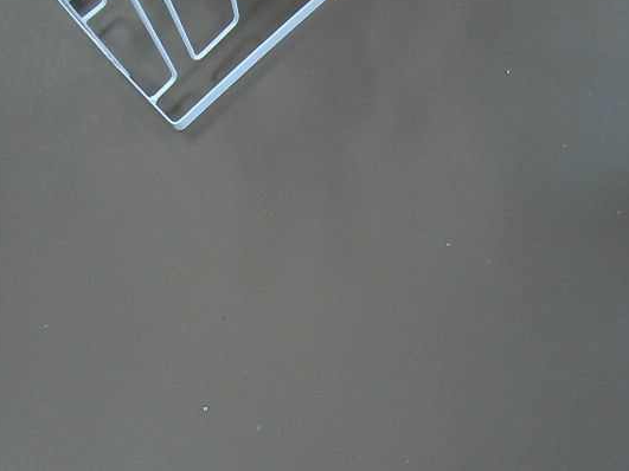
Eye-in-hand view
**Check whether the distance from the camera to the point at (64,258) exceeds 0.9 m. (Y/N)**
N

**Depth of the point at (160,39) from the viewer, in m?**
roughly 0.40 m

**What's the camera depth reading for the point at (554,239), in m?**
roughly 0.38 m

**From the camera, how far is the point at (36,171), in m?**
roughly 0.39 m

**What distance is the point at (302,265) from the camera at, in m?**
roughly 0.38 m

